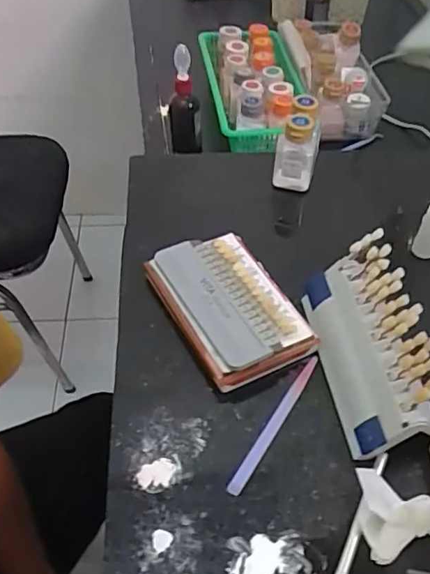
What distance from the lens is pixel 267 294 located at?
467mm

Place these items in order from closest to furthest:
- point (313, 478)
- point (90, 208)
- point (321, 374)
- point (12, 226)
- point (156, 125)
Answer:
point (313, 478) < point (321, 374) < point (156, 125) < point (12, 226) < point (90, 208)

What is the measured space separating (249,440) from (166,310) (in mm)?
150

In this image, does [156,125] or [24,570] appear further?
[156,125]

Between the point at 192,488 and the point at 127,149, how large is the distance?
1.33 metres

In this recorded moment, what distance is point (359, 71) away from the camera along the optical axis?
0.85 meters

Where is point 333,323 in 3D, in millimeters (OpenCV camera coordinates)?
(102, 31, 452)

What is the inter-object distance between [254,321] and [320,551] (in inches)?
7.44

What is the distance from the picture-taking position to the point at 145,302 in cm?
50.0

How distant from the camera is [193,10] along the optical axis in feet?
4.03

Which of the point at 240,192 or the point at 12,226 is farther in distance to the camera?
the point at 12,226

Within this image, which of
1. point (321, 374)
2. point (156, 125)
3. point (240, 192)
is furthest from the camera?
point (156, 125)

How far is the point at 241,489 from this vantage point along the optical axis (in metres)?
0.37

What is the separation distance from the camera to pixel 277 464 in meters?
0.38

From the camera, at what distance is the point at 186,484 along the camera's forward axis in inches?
14.54

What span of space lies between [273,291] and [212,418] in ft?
0.42

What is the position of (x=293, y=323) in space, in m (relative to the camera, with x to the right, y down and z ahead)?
(0.065, 0.031, 0.440)

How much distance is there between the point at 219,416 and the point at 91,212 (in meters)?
1.45

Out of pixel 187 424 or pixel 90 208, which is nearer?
pixel 187 424

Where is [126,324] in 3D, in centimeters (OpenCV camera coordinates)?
(-7.8, 3.5, 47.8)

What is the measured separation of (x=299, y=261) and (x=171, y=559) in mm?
429

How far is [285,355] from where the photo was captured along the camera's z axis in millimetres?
434

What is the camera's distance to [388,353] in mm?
399
